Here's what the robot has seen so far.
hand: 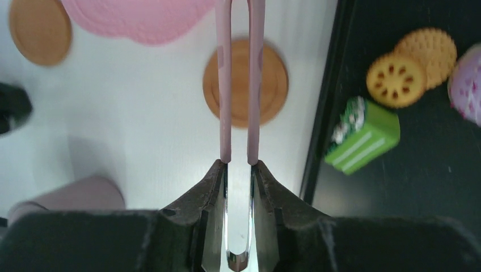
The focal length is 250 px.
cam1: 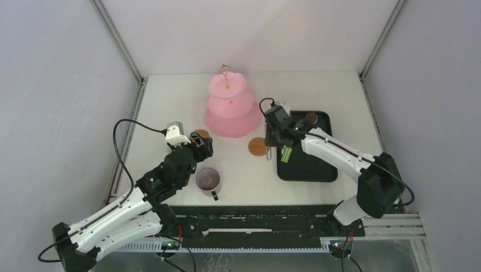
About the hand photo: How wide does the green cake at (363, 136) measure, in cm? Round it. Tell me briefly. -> Looks like 5 centimeters.
